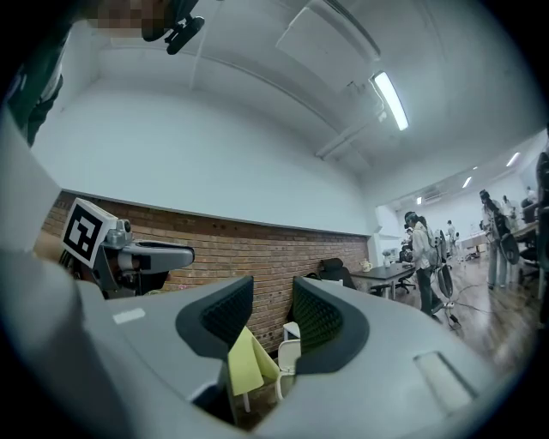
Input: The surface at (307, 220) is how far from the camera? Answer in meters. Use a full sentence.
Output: From the lens, the surface at (307, 220) is about 1.51 meters away.
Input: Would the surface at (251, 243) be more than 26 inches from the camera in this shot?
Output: yes
